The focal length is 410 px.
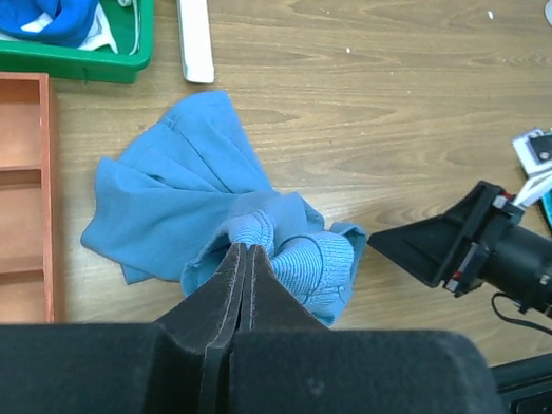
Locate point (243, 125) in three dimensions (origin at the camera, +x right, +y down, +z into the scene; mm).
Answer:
(-37, -92, 463)

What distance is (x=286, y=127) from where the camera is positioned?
1.569 ft

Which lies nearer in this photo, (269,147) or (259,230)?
(259,230)

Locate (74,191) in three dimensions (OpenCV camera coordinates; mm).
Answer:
(-195, -15, 393)

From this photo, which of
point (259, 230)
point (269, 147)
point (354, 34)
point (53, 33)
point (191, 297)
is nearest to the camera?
point (191, 297)

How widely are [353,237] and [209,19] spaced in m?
0.30

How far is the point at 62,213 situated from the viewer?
15.14 inches

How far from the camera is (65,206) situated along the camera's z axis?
38.8 centimetres

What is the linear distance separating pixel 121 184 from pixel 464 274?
1.021 feet

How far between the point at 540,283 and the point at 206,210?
0.954 ft

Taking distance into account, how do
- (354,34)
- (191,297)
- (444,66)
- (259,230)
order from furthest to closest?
(444,66) → (354,34) → (259,230) → (191,297)

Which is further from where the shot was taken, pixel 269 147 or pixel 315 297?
pixel 269 147

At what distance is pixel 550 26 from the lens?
662mm

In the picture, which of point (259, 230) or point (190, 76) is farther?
point (190, 76)

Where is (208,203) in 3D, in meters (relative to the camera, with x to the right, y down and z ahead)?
(-0.066, -0.004, 0.402)

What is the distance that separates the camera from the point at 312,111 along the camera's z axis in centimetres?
49.3

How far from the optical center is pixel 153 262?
0.39m

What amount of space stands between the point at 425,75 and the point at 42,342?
23.69 inches

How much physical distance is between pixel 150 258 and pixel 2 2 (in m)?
0.28

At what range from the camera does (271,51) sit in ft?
1.63

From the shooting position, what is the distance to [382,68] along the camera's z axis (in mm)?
540

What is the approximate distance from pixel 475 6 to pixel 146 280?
0.61 meters

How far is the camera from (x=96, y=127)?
0.41 m
